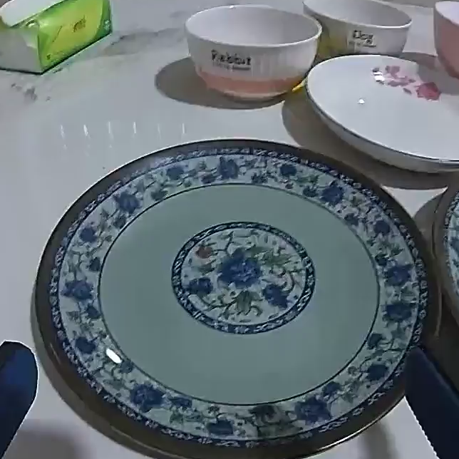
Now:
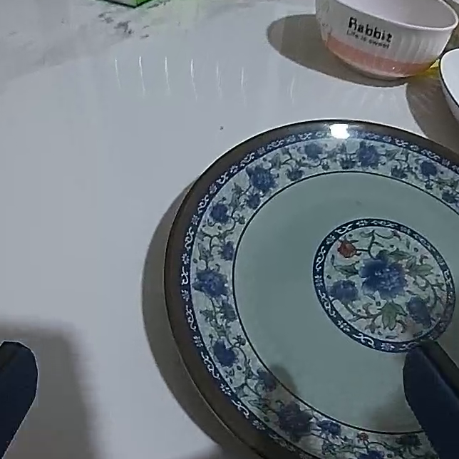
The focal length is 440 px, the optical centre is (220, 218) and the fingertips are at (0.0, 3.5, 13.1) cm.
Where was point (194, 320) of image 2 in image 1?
[60, 319]
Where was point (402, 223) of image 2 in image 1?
[260, 222]
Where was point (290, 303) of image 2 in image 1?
[149, 301]
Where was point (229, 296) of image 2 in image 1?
[94, 300]
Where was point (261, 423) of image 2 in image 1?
[112, 397]
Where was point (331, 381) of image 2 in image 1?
[184, 363]
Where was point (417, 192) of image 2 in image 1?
[277, 192]
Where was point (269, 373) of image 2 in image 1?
[126, 359]
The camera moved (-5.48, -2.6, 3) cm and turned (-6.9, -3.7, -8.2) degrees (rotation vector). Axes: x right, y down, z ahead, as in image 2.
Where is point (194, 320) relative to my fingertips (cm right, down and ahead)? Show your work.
In image 1: (60, 319)
Lens distortion: too large to triangulate
Depth ~ 16.4 cm
Right of the camera = (x - centre x) * depth / focal length = (194 - 220) * 16.4 / 440 = -1.0 cm
Down from the camera = (y - centre y) * depth / focal length = (320 - 218) * 16.4 / 440 = 3.8 cm
From the fingertips = (right, down, depth) - fingertips = (-1.0, 3.8, 16.4) - (0.0, 3.5, 13.1) = (-1.0, 0.3, 3.3) cm
Between the fingers? no
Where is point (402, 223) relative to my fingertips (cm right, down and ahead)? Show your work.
In image 1: (260, 222)
Lens distortion: too large to triangulate
Depth ~ 21.7 cm
Right of the camera ~ 9.5 cm
Down from the camera ~ 0.3 cm
From the fingertips = (right, down, depth) - fingertips = (9.5, 0.3, 21.7) - (0.0, 3.5, 13.1) = (9.5, -3.2, 8.6) cm
Between the fingers? no
